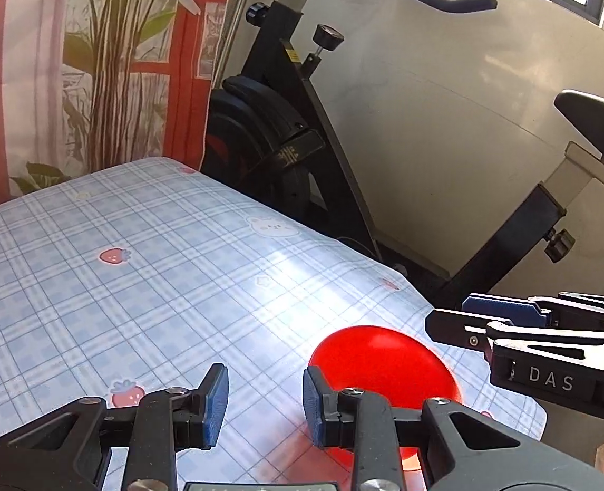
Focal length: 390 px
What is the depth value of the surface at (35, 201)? 40 cm from the camera.
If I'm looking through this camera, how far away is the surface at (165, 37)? 56 cm from the camera.
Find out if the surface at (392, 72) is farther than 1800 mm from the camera no
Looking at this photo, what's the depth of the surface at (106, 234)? Around 38 cm.
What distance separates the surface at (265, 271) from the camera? Depth: 39 cm.
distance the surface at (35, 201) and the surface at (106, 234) Straight line: 13 cm.
